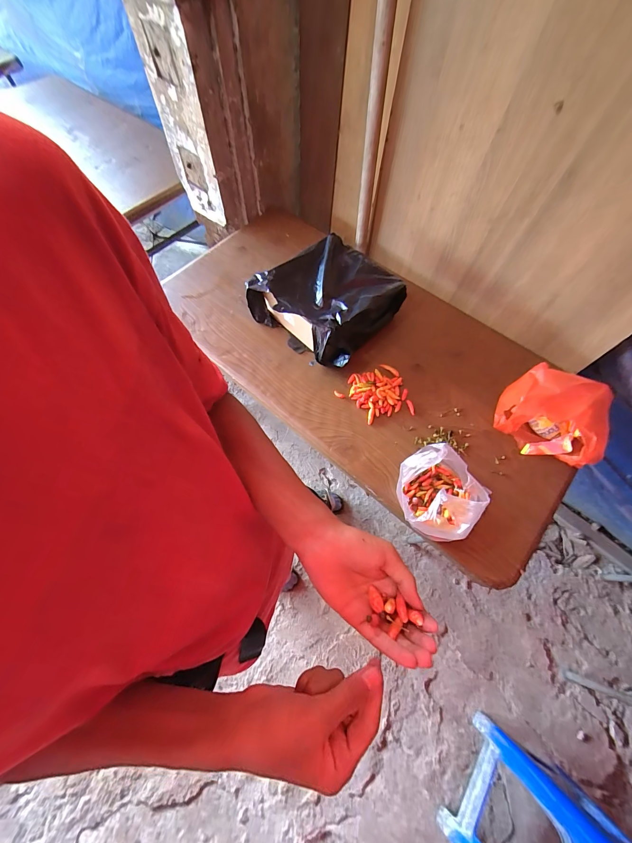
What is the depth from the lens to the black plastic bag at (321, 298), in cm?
85.2
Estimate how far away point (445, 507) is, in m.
0.53
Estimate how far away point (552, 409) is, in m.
0.65
